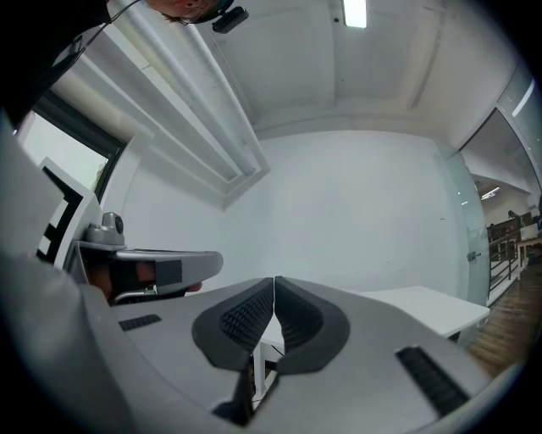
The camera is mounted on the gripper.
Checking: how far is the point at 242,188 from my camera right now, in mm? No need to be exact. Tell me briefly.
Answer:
Estimated at 1253 millimetres.
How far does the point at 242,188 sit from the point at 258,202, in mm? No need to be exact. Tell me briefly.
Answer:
249 millimetres or so.
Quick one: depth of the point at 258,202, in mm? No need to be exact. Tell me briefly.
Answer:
Depth: 1155 millimetres.
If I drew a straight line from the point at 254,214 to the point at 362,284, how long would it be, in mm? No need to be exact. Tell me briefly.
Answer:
My estimate is 1042 millimetres.
